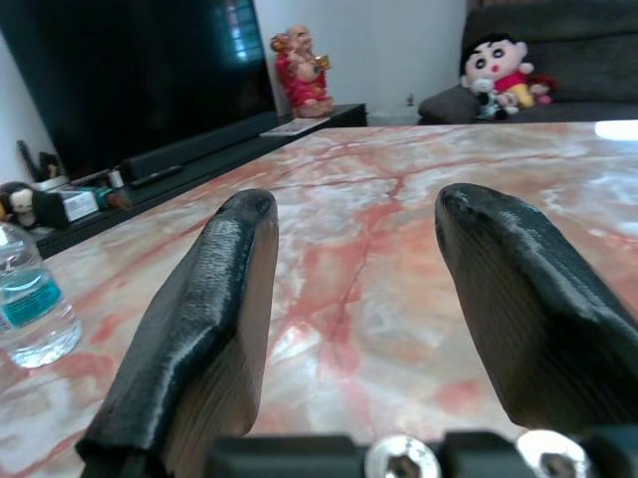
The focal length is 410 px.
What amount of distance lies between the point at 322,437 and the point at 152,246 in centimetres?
48.8

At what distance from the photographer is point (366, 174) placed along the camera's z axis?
59.2cm

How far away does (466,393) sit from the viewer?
22.8 centimetres

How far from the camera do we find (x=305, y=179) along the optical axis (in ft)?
2.032

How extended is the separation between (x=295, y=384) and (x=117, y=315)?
0.660ft

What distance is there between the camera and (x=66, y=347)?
0.325 m

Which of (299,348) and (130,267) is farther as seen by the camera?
(130,267)

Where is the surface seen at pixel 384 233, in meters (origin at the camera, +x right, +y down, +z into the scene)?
(0.071, 0.002, 0.417)

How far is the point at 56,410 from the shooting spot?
0.899ft

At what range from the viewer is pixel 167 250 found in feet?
1.573

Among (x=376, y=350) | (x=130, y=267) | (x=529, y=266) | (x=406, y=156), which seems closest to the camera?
(x=529, y=266)

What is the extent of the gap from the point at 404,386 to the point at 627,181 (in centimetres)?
36.6

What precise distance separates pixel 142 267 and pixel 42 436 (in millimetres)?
215

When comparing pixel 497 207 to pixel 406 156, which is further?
pixel 406 156

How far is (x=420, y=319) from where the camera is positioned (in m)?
0.290

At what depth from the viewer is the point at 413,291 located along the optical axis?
1.055ft

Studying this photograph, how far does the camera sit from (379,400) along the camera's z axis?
0.771ft

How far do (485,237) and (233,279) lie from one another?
4.4 cm

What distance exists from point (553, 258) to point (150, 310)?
6.2 cm

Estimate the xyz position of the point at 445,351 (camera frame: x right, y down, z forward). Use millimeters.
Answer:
(84, 77, 260)

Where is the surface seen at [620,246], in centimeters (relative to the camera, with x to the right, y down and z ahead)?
(25.0, 1.3, 32.9)

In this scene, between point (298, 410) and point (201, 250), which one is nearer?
point (201, 250)

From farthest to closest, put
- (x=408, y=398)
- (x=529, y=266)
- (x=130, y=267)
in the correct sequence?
(x=130, y=267) > (x=408, y=398) > (x=529, y=266)
